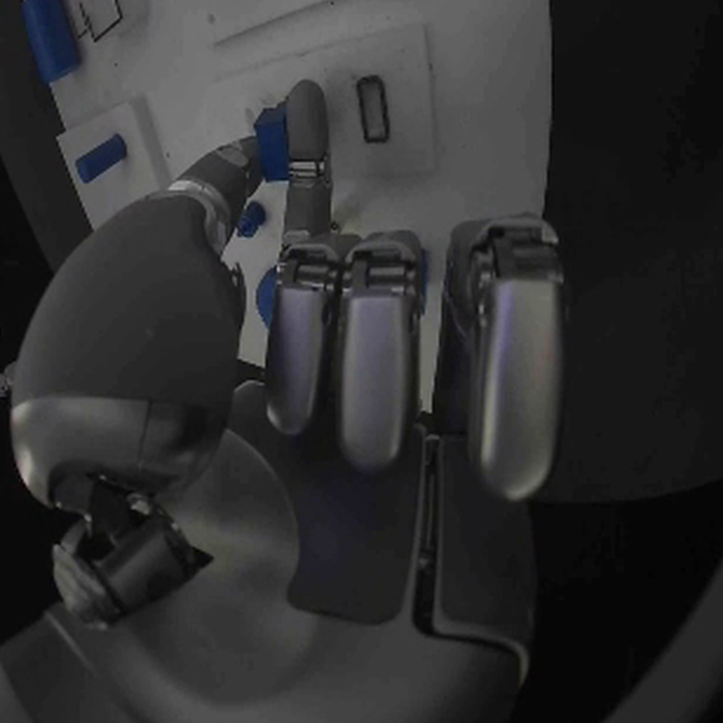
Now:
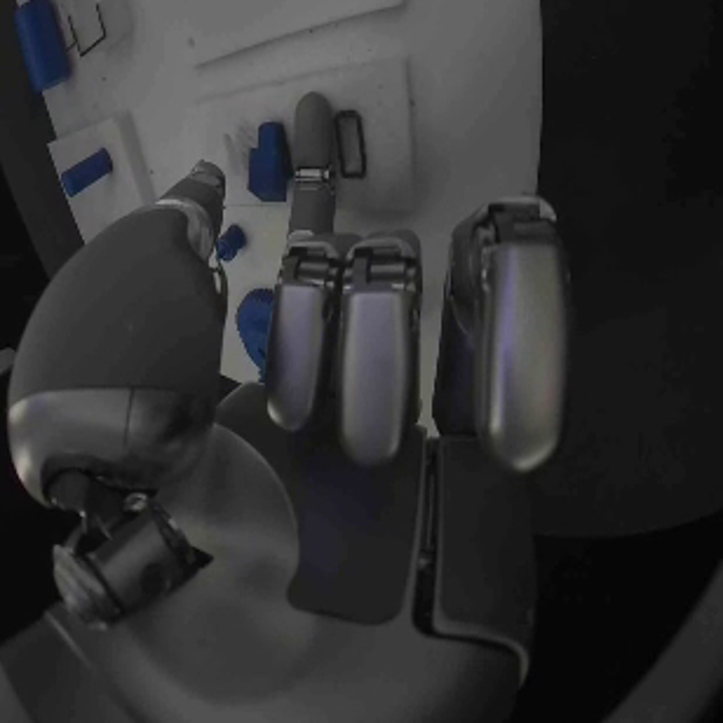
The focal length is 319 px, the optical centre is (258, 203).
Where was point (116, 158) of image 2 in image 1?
[130, 143]
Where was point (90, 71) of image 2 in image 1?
[102, 57]
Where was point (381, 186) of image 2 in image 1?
[403, 149]
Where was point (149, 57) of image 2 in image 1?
[165, 38]
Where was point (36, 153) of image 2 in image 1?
[43, 148]
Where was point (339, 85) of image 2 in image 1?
[361, 52]
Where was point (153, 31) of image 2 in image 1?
[170, 12]
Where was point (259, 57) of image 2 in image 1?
[279, 31]
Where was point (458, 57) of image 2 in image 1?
[474, 23]
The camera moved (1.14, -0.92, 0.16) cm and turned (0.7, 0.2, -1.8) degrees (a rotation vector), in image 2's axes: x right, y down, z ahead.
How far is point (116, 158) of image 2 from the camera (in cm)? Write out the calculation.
Match in image 1: (130, 143)
Lens distortion: too large to triangulate
Depth by eye ~ 22.0 cm
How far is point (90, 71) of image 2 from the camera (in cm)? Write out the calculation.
Match in image 1: (102, 57)
Lens distortion: too large to triangulate
Depth by eye ~ 22.0 cm
